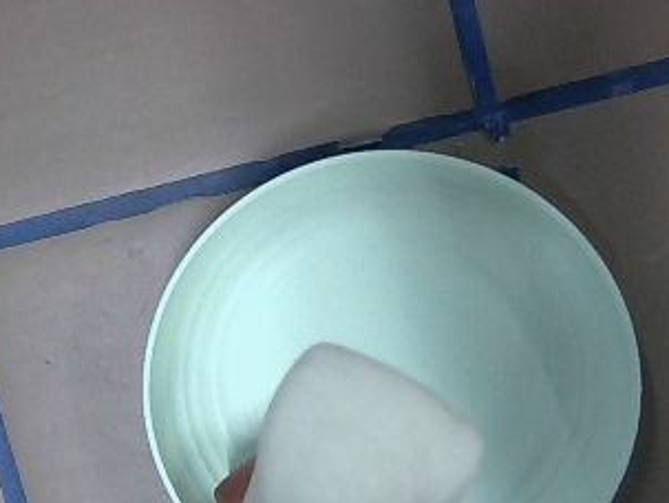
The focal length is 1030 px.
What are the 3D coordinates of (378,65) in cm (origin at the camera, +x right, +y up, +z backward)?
(1.8, 7.6, -41.7)

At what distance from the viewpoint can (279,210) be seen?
16.66 inches

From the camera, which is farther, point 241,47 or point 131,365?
point 131,365

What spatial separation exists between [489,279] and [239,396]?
0.117m

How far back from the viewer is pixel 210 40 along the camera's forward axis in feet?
1.364

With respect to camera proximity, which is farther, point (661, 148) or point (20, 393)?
point (20, 393)

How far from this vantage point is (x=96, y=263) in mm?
441

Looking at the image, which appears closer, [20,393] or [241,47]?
[241,47]

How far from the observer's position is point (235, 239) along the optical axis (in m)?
0.425

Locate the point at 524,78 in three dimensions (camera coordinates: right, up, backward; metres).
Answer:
(0.076, 0.070, -0.418)

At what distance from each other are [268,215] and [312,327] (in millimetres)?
53

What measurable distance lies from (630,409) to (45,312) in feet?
0.824

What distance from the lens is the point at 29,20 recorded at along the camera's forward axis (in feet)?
1.362

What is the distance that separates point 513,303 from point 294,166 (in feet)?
0.354

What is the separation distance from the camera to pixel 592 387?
0.439 m

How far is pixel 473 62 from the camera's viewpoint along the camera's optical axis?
0.417 m

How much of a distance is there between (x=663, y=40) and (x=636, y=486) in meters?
0.193

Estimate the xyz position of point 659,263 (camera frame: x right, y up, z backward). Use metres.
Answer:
(0.134, -0.005, -0.436)

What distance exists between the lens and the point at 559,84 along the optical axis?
419mm

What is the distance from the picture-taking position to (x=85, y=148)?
428 millimetres

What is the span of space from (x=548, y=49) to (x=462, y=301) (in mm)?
109
